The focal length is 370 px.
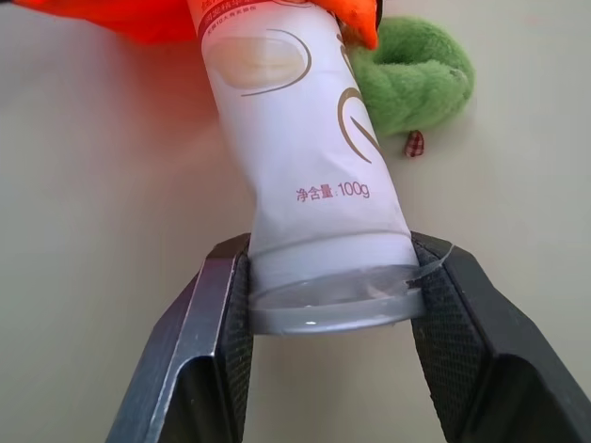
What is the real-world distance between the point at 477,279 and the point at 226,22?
0.293ft

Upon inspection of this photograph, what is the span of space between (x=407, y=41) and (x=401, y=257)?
0.346 ft

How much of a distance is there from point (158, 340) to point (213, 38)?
0.082 metres

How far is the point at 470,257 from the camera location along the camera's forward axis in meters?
0.074

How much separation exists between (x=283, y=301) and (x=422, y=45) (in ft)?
0.400

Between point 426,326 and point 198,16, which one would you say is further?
point 198,16

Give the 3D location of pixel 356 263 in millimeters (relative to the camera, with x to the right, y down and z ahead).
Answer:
(12, 8, 73)

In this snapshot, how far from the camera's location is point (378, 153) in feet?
0.302

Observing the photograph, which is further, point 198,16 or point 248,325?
point 198,16

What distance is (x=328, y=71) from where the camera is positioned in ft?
0.310

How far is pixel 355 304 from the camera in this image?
70 mm

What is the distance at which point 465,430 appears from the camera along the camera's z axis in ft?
0.217

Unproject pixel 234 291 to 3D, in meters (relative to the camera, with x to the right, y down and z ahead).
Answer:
(-0.011, 0.013, 0.069)

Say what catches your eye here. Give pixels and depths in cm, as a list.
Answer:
- green ball (414, 73): 12.9 cm
- white tube (306, 174): 8.1 cm

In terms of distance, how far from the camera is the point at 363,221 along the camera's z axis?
77 millimetres

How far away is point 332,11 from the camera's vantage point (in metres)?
0.114

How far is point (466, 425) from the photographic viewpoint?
65mm

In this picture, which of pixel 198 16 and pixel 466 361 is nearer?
pixel 466 361
